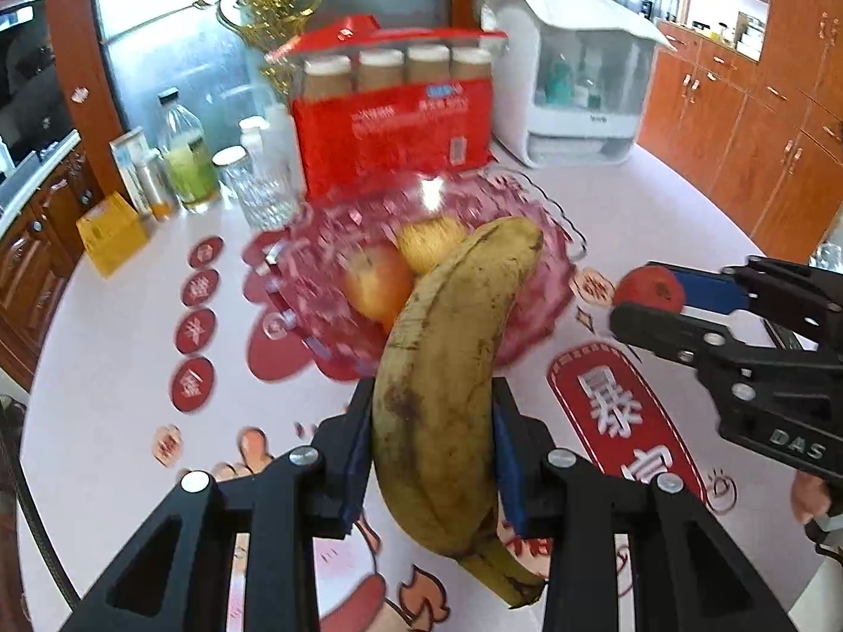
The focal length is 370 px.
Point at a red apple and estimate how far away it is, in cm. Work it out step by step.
Location: (377, 288)
Edges: (357, 312), (400, 253)
Size in the image = √((400 - 357)² + (312 - 253)²) = 73 px
Actual size ≈ 6.6 cm
Distance from the camera = focal length × actual size / size in the image = 370 × 6.6 / 73 = 33.5 cm
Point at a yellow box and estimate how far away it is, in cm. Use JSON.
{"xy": [118, 237], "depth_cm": 40.0}
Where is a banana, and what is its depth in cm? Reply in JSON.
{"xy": [434, 455], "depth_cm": 8.8}
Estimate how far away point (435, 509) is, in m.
0.08
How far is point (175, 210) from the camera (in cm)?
49.0
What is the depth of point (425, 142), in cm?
47.4
